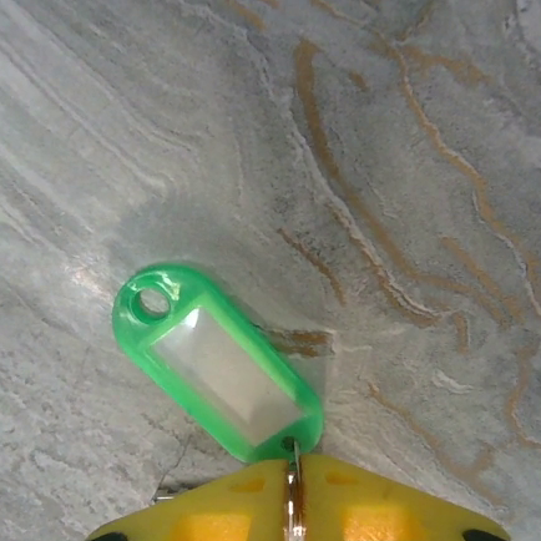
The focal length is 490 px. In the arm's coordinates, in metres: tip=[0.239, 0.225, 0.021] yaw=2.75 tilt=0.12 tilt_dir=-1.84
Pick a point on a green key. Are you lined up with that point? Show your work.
Green key: at (221, 370)
Where the gripper would land: (296, 455)
Error right in the image ≈ -0.014 m
Error up in the image ≈ 0.019 m
Image right, in the arm's axes = (cos(yaw), sin(yaw)) = (cos(2.75), sin(2.75)) = (-0.924, 0.382)
Image up, in the arm's axes = (-sin(yaw), cos(yaw)) = (-0.382, -0.924)
Move = error right × image right + error up × image up = -0.014 × (-0.924, 0.382) + 0.019 × (-0.382, -0.924) = (0.006, -0.023) m
New position = tip + move = (0.239, 0.225) + (0.006, -0.023) = (0.245, 0.202) m
Length of the move = √(0.006² + (-0.023)²) = 0.024 m
Lined up (within 0.02 m)? 0.024 ≥ 0.02, so no
